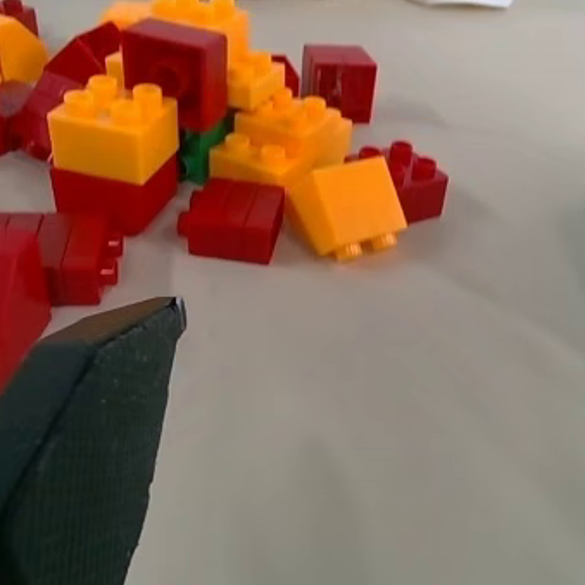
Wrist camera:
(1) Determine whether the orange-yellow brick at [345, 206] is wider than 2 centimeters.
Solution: Yep.
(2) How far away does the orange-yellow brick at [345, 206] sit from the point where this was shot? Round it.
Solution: Looks like 24 centimeters.
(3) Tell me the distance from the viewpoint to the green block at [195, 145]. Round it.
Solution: I'd say 25 centimeters.
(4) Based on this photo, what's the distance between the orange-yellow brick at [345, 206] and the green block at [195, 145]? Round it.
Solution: Around 6 centimeters, point to point.
